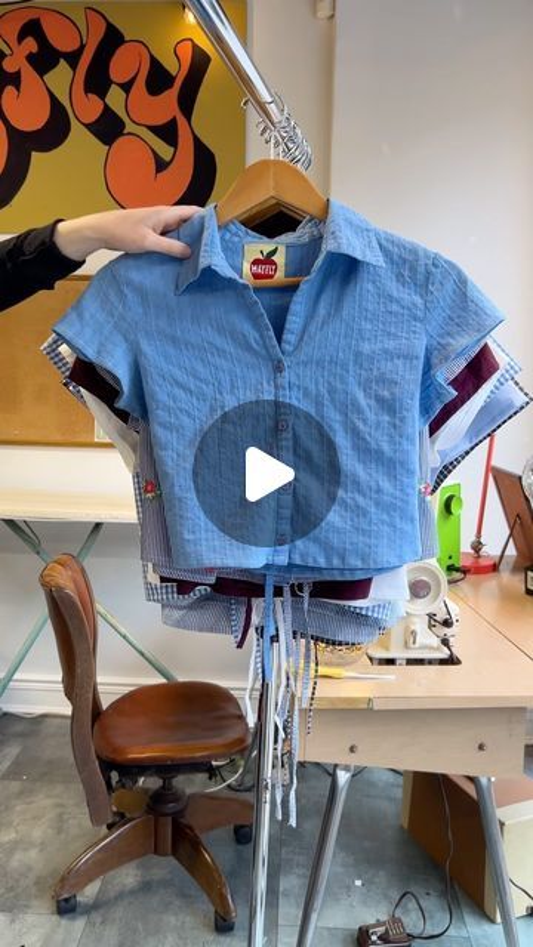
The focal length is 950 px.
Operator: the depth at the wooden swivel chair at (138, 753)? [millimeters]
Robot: 1997 mm
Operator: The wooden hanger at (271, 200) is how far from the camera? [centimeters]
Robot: 128.5 cm
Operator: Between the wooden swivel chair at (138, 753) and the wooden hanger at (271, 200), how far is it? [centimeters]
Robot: 122.8 cm
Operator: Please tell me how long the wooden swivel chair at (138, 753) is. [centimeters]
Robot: 91.3 cm
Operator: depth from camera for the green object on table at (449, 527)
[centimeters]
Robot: 226.9 cm
